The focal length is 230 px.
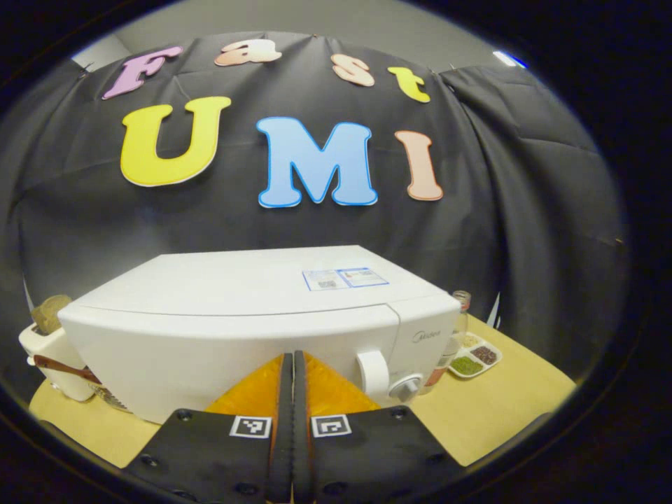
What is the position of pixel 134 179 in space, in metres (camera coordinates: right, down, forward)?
(-0.537, -0.241, 0.398)

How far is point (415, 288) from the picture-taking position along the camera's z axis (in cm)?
23.7

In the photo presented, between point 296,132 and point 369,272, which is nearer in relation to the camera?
point 369,272

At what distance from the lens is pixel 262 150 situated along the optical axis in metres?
0.560

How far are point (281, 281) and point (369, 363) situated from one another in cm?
14.2

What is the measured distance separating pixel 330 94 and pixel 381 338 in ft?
2.678

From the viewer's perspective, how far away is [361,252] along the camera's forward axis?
400 millimetres

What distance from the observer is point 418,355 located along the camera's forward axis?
0.204m

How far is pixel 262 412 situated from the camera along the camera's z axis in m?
0.071

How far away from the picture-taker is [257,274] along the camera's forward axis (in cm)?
27.0

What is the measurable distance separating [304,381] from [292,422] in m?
0.036

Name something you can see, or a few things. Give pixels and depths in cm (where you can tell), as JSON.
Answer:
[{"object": "round knob", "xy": [405, 386], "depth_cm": 20.8}, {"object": "wooden counter", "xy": [501, 406]}, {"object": "white handle", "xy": [373, 372], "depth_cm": 15.3}, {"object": "microwave oven", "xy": [263, 329], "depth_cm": 14.7}]

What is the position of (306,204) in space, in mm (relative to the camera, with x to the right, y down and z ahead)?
(-80, -155, 627)

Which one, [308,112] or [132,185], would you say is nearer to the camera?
[132,185]

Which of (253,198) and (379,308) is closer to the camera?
(379,308)

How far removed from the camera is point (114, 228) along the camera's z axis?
38.4 centimetres

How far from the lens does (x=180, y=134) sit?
1.463 feet

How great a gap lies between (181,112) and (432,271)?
1.056 metres
